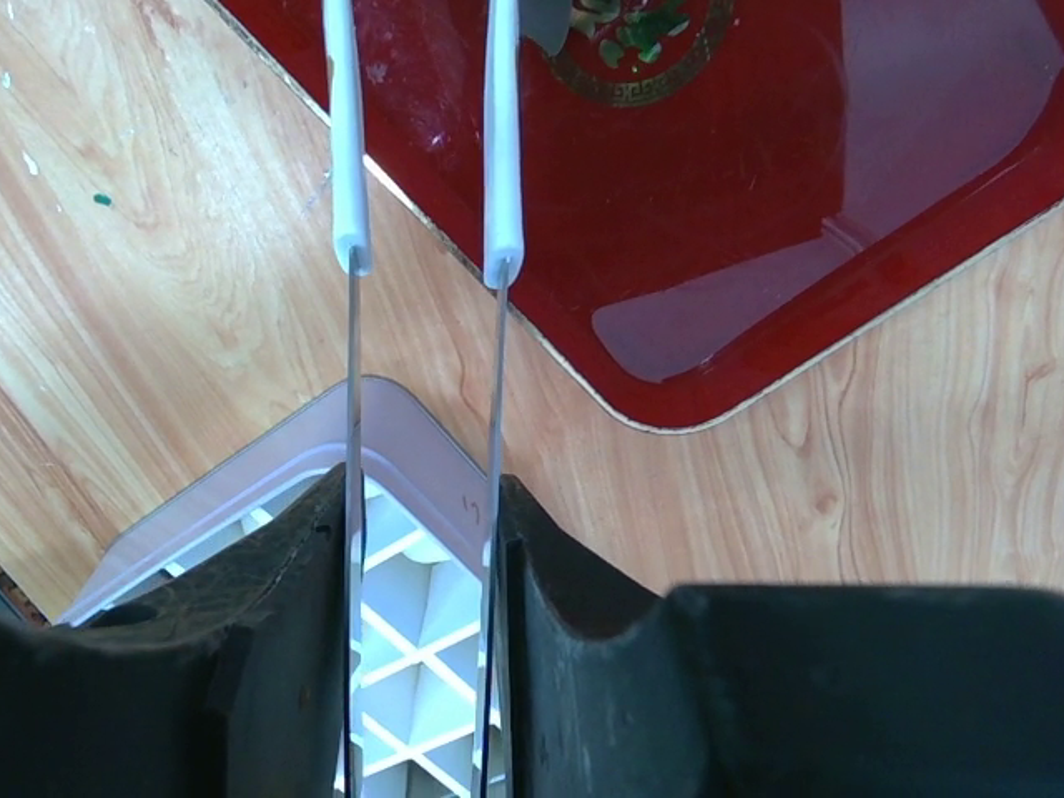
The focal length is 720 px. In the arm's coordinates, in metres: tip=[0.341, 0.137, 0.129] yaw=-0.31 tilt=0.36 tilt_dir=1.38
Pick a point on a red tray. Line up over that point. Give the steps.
Red tray: at (775, 173)
Going straight down, the gripper lands at: (454, 283)
Error right in the image: about 0.099 m
Error up in the image: about 0.039 m
Image right, in the arm's axes = (cos(yaw), sin(yaw)) = (cos(-0.31), sin(-0.31)) = (0.952, -0.305)
Image up, in the arm's axes = (-sin(yaw), cos(yaw)) = (0.305, 0.952)
Move = error right * image right + error up * image up = 0.099 * (0.952, -0.305) + 0.039 * (0.305, 0.952) = (0.106, 0.007) m
New position = tip + move = (0.341, 0.137) + (0.106, 0.007) = (0.447, 0.144) m
Distance to move = sqrt(0.106^2 + 0.007^2) = 0.106 m
Lined up to begin with (within 0.02 m)? 0.106 >= 0.02, so no
